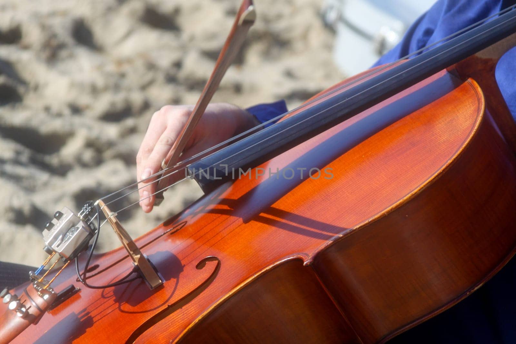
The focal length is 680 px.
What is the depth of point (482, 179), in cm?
66.7
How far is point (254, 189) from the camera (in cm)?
71.5
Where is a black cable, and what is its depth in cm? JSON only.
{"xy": [89, 260], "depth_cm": 64.6}
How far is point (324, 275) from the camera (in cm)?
65.2
